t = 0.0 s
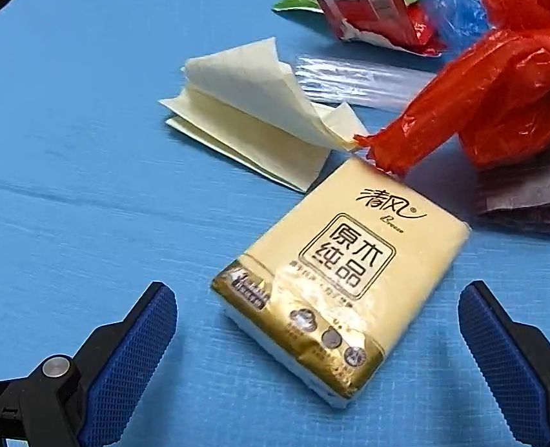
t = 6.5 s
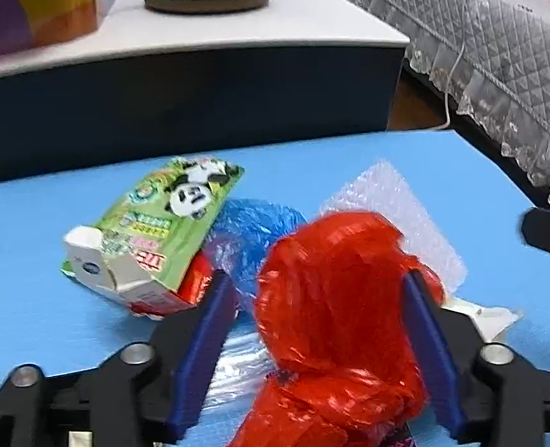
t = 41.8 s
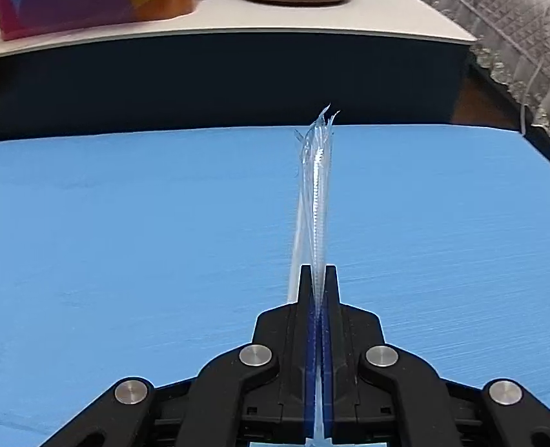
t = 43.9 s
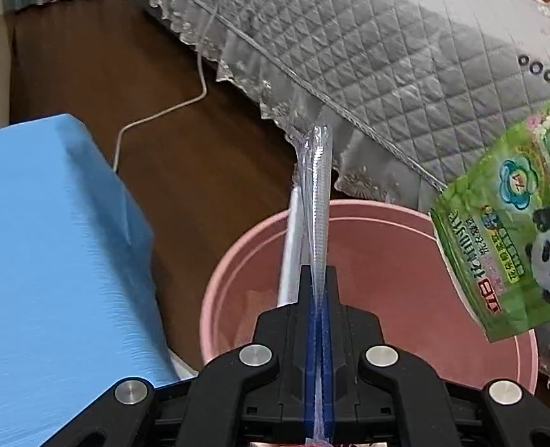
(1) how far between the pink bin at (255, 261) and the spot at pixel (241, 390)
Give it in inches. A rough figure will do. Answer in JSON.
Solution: {"answer_in": 10}
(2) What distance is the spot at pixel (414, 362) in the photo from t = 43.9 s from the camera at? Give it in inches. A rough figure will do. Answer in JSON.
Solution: {"answer_in": 3}
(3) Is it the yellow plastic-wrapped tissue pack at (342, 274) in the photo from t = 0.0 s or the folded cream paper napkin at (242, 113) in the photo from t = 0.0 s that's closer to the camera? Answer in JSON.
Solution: {"answer": "yellow plastic-wrapped tissue pack"}
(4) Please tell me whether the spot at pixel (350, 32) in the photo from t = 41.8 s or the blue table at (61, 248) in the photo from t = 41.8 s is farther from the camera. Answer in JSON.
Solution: {"answer": "spot at pixel (350, 32) in the photo from t = 41.8 s"}
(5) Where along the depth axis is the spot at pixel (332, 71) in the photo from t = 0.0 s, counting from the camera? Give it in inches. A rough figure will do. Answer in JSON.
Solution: {"answer_in": 8}
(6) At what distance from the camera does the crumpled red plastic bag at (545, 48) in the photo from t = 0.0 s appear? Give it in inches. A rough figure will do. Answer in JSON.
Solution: {"answer_in": 4}
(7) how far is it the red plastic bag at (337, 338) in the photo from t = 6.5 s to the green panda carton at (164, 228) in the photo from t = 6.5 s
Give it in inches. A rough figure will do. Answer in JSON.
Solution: {"answer_in": 6}
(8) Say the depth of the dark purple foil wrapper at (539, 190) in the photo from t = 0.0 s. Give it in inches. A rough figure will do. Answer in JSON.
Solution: {"answer_in": 5}
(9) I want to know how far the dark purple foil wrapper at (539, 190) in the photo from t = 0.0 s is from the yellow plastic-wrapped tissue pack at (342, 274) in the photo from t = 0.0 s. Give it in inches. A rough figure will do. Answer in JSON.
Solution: {"answer_in": 4}
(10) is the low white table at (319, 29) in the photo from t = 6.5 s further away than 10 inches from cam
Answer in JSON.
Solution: {"answer": true}
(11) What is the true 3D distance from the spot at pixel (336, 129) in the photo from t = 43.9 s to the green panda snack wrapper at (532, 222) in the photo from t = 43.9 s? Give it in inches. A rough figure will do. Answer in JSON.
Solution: {"answer_in": 21}
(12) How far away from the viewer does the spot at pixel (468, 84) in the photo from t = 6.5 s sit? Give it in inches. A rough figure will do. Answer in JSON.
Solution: {"answer_in": 35}
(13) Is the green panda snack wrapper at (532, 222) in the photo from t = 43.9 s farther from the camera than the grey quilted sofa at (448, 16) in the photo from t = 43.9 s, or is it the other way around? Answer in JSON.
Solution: {"answer": "grey quilted sofa"}
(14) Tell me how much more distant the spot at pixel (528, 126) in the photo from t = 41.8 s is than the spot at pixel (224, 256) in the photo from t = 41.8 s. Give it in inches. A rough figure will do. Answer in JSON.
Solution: {"answer_in": 26}
